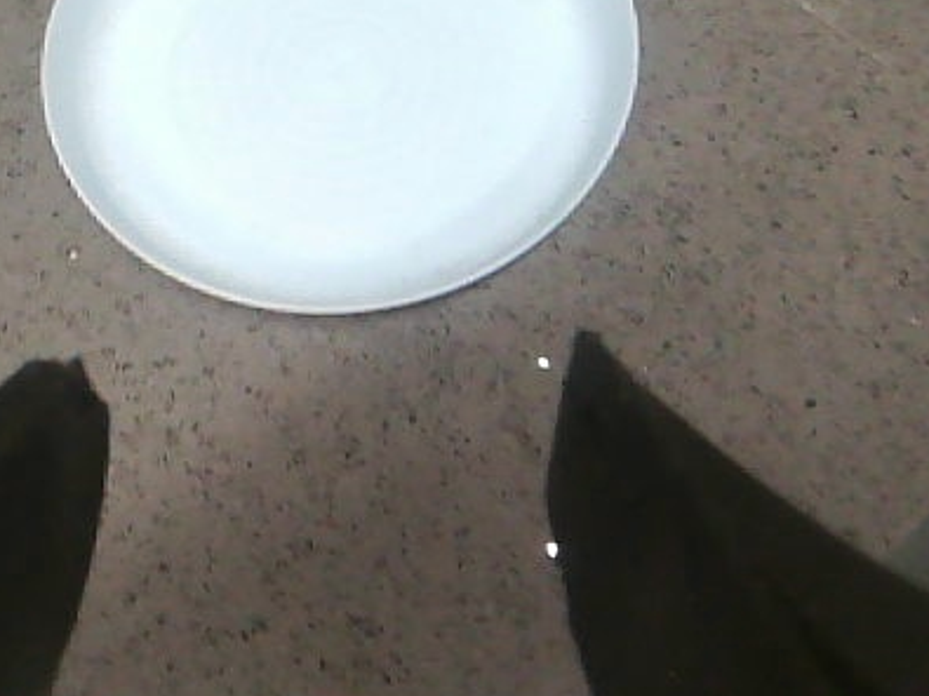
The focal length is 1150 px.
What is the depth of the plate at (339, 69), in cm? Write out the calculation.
True size ≈ 18.1 cm
Opposite edges: (43, 63), (636, 63)
Apparent size = 636 − 43 = 593 px
Distance from the camera = focal length × true size / apparent size = 1150 × 18.1 / 593 = 35.1 cm
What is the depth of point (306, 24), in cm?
37.7
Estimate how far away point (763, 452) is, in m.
0.309
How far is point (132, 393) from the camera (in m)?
0.329
